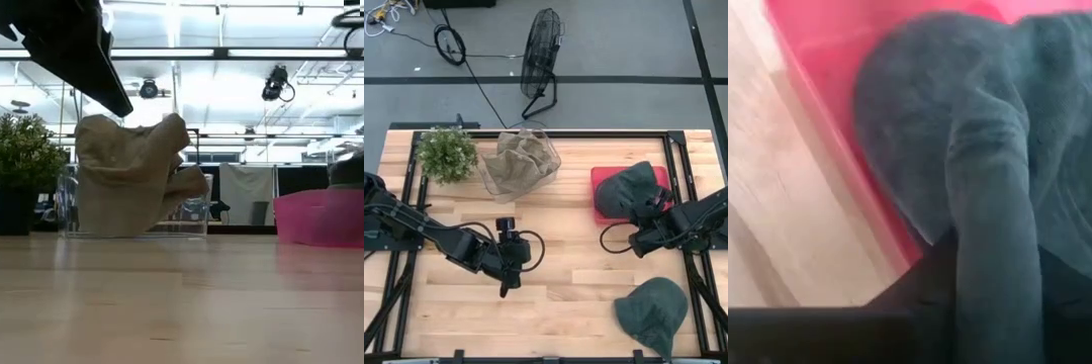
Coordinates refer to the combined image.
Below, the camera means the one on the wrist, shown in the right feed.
Question: Move the end effector until it points at the tray at (824,61) — how far in each direction, sideways and vertical in cm? A rough figure will do.
Answer: Left: 9 cm, up: 6 cm.

Question: How far ahead of your fingertips is the tray at (824,61), counting only the way the gripper faces in cm? A rough figure will do.
Answer: 11 cm.

